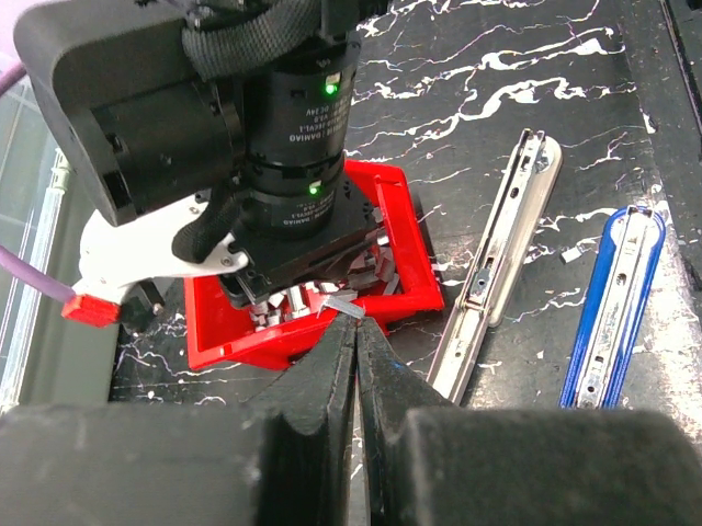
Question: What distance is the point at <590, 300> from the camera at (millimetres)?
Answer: Approx. 311 millimetres

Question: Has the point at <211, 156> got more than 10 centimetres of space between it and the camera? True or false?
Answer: True

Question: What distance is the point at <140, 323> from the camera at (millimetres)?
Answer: Approx. 232 millimetres

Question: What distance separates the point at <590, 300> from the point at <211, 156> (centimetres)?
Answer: Approx. 26 centimetres

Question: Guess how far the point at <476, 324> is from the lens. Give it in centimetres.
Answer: Approx. 32 centimetres

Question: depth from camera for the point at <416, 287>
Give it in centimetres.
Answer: Approx. 33 centimetres

